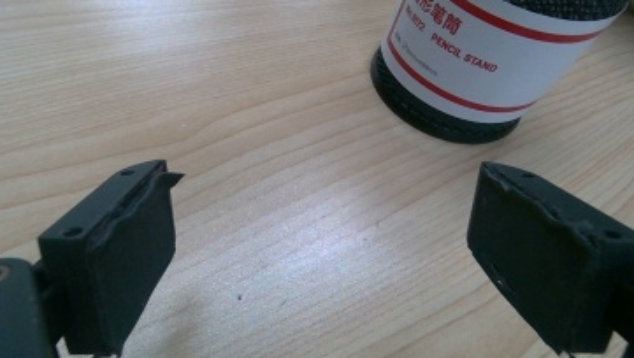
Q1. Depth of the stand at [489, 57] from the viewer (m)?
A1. 0.152 metres

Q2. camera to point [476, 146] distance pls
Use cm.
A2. 19.0 centimetres

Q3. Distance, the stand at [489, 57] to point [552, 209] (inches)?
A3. 3.7 inches

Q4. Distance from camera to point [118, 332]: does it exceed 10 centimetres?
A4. no

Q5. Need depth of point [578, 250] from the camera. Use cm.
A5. 6.8 centimetres

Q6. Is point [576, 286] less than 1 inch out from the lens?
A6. no

